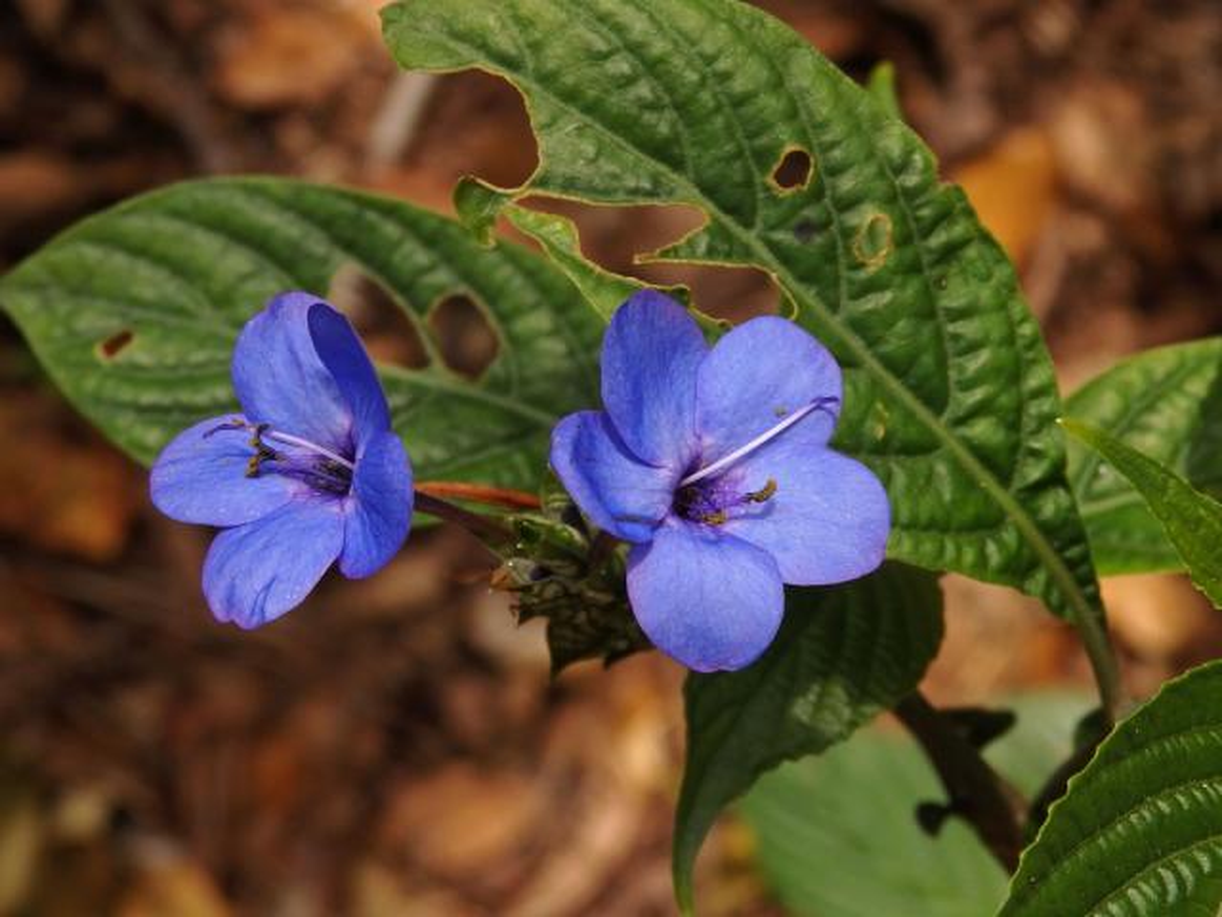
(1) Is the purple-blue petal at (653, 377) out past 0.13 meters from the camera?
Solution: yes
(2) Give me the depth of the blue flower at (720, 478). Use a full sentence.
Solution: The camera depth at the blue flower at (720, 478) is 0.226 meters.
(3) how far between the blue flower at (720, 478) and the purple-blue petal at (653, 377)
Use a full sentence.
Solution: A straight line from the blue flower at (720, 478) to the purple-blue petal at (653, 377) would be 0.014 meters long.
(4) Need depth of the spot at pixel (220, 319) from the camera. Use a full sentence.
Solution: Measured from the camera, the spot at pixel (220, 319) is 0.271 meters away.
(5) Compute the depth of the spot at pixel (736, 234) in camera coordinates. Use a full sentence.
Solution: The z-distance from the camera to the spot at pixel (736, 234) is 0.239 meters.
